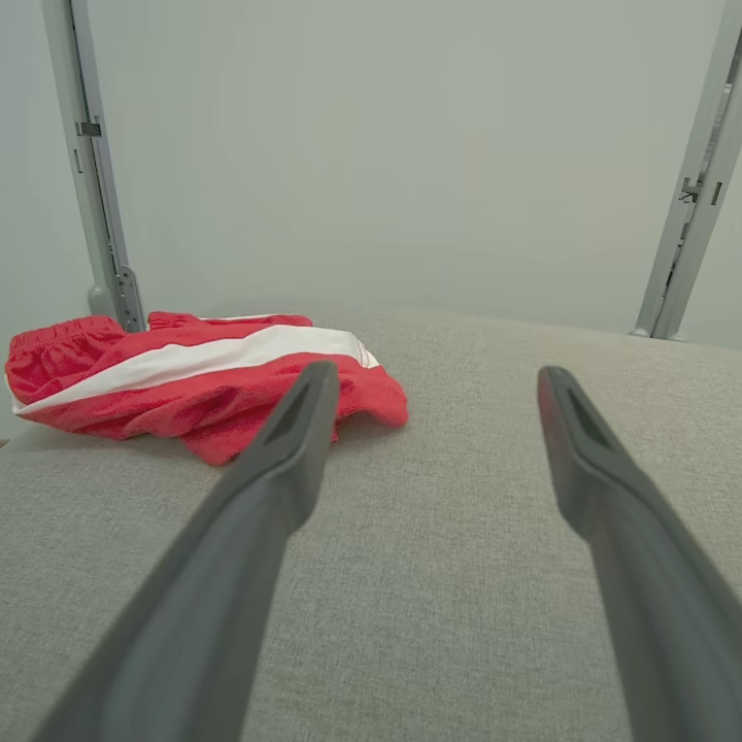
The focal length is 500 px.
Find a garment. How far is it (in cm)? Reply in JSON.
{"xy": [186, 369], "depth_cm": 33.0}
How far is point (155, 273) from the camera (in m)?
0.97
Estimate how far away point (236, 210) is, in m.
0.90
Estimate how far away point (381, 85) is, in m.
0.78
